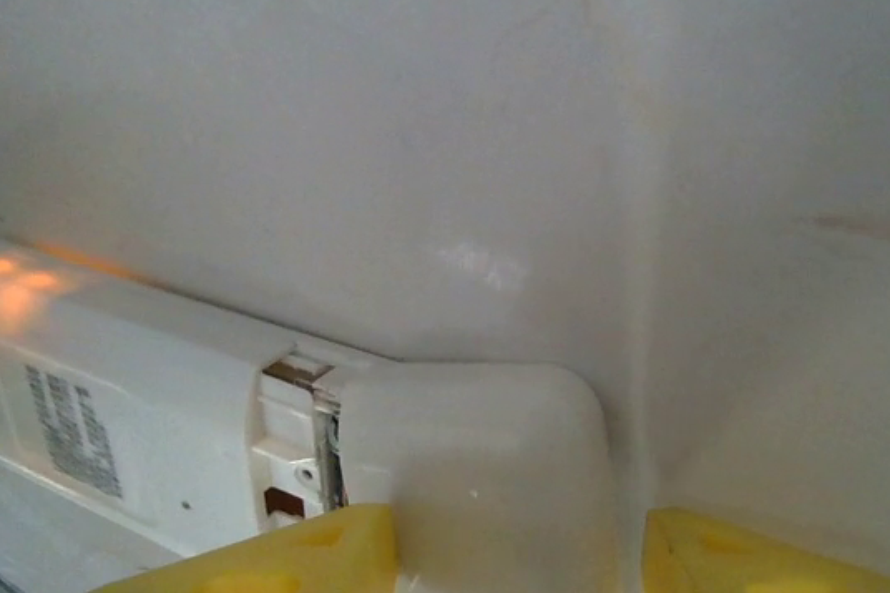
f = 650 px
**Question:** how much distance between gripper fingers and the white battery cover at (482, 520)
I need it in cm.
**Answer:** Approximately 1 cm.

